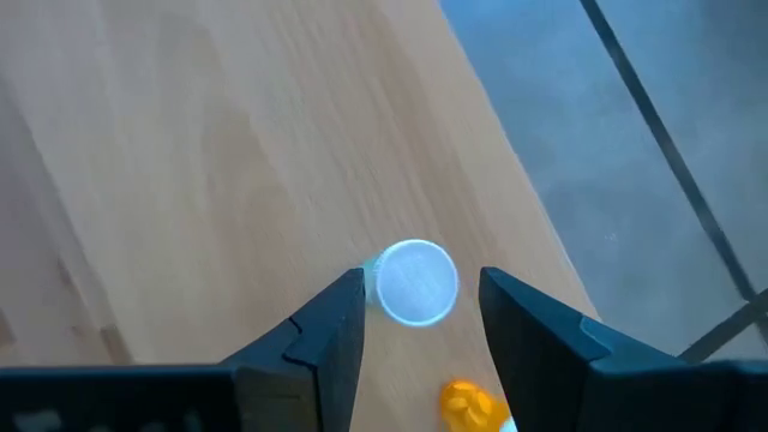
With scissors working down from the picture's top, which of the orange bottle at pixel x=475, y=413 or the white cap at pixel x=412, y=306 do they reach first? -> the white cap
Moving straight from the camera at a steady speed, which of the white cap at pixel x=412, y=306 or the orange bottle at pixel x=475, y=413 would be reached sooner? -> the white cap
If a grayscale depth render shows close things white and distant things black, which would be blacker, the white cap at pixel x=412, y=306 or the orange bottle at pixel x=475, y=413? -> the orange bottle
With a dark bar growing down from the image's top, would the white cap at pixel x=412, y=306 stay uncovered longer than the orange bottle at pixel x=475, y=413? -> no
